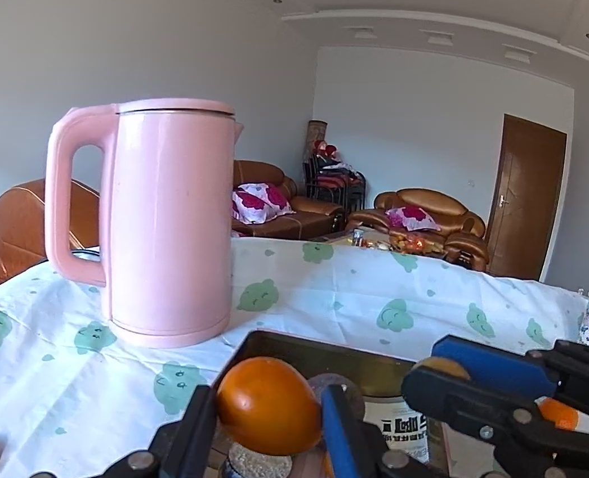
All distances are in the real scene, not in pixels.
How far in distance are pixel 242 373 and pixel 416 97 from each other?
4.730 metres

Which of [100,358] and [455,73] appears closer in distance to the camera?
[100,358]

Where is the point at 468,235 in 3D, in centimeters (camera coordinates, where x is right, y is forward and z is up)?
(186.7, 339.2, 10.7)

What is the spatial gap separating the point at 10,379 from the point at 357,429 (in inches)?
11.36

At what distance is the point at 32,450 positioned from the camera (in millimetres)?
142

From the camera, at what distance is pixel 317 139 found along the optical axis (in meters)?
4.738

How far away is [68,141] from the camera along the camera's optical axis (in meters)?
0.240

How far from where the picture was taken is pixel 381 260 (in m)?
0.486

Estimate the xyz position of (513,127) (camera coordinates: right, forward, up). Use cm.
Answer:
(275.1, 357.2, 154.5)

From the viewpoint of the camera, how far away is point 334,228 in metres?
3.617

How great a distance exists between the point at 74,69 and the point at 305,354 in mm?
2595

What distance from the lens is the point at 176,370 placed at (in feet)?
0.865

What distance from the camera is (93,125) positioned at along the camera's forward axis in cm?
24.8

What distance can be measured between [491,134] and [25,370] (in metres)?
4.693

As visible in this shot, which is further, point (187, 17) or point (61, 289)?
point (187, 17)

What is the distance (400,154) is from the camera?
14.121ft

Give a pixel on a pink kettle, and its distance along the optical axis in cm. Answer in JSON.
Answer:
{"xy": [165, 221], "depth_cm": 28.7}

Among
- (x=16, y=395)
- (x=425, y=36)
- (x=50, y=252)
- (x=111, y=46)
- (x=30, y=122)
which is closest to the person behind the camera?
(x=16, y=395)
